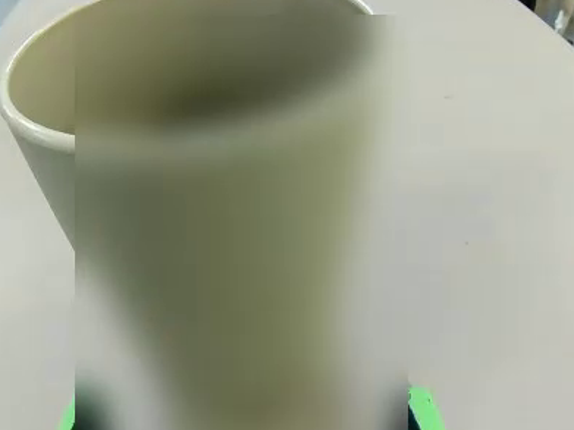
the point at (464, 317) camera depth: 0.242 metres
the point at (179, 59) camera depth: 0.151 metres
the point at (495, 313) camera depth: 0.243 metres
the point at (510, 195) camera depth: 0.301 metres
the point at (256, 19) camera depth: 0.143 metres
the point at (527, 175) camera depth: 0.315 metres
